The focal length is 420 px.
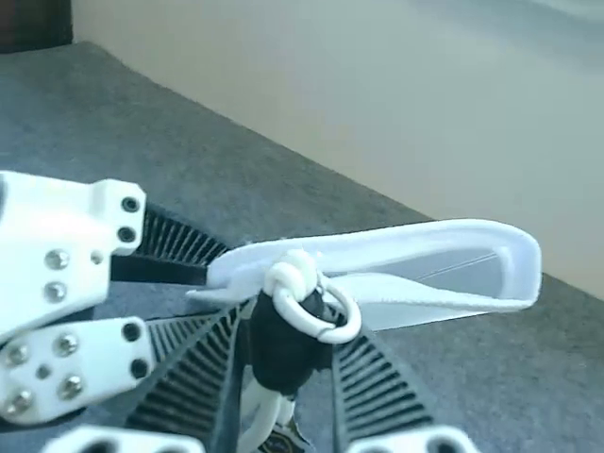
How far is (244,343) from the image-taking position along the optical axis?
11.4 cm

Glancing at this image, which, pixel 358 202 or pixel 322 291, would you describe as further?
pixel 358 202

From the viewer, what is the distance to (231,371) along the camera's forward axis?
0.098m

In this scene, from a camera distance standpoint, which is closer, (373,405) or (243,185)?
(373,405)

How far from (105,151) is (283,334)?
1.396ft

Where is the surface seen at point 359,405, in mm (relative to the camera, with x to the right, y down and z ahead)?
(9, 36, 85)

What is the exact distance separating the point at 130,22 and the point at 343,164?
0.384 m

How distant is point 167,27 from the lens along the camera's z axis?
1.947ft

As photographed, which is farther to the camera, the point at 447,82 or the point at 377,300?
the point at 447,82

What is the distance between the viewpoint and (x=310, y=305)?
11.5 centimetres

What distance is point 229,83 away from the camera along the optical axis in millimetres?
577

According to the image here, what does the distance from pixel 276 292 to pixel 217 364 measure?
2.4cm

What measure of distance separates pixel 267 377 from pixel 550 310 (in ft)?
1.324

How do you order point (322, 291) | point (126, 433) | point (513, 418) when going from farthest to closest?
point (513, 418)
point (322, 291)
point (126, 433)

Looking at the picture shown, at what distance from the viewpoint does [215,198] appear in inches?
17.76

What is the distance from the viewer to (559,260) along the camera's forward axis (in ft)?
1.515

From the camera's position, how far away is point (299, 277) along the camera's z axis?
0.114 metres

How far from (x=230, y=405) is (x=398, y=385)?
0.036 meters

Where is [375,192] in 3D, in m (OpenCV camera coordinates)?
(0.079, -0.045, 0.543)

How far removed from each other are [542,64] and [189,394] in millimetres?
440

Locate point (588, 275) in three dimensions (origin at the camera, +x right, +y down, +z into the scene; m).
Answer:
(0.292, 0.051, 0.453)

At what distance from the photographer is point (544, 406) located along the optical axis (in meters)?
0.336

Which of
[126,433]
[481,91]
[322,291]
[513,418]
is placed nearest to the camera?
[126,433]
